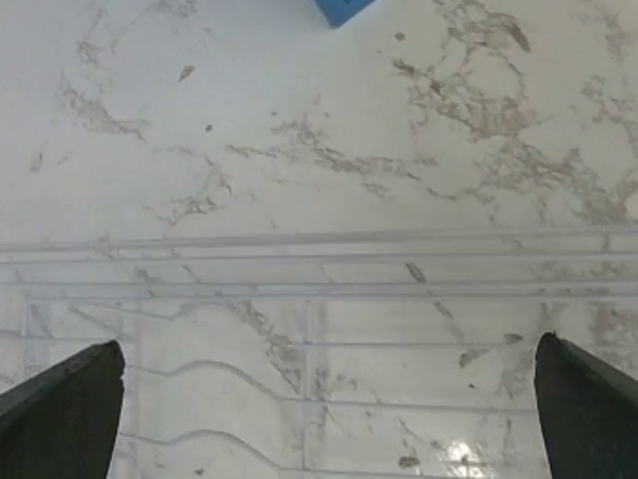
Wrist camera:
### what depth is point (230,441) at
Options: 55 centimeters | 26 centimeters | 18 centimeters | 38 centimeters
38 centimeters

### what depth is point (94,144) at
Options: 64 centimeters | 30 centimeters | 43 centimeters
43 centimeters

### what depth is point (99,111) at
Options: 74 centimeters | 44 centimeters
44 centimeters

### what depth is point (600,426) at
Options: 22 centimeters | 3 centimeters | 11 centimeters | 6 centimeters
11 centimeters

